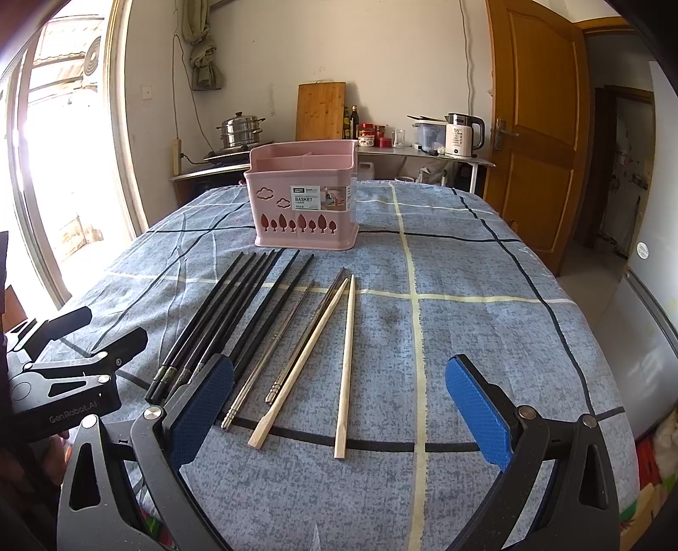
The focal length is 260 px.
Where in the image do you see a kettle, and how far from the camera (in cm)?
[462,135], 101.5 cm

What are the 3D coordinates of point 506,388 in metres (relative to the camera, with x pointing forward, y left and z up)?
(0.159, -0.132, -0.081)

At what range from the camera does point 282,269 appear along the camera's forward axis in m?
0.31

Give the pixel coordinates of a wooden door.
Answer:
(538, 140)

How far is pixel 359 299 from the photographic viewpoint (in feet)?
0.85

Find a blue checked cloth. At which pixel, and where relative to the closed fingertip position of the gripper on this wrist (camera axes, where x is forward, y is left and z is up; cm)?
(487, 339), offset (7.5, -13.5, -1.3)

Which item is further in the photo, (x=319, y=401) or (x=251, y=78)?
(x=251, y=78)

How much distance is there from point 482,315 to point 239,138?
60.72 inches

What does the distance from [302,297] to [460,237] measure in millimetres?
269

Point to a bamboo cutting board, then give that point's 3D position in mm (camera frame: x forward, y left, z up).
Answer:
(320, 111), at (1377, 101, 1089)

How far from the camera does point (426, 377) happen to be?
0.590 ft

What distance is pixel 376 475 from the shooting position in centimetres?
12.3

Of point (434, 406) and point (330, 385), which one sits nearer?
point (434, 406)

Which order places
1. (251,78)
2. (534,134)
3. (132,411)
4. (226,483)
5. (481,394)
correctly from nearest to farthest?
(481,394)
(226,483)
(132,411)
(534,134)
(251,78)

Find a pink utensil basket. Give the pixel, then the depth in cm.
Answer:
[305,203], 32.2 cm

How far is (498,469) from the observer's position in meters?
0.11

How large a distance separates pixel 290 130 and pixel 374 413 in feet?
5.88

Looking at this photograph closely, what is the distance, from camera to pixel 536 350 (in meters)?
0.19

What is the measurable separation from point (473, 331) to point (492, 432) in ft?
0.56

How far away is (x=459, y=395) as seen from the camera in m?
0.09

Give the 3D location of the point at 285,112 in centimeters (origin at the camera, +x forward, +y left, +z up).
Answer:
(144.5, 34.3, 115.4)

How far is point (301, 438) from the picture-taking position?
0.481 feet
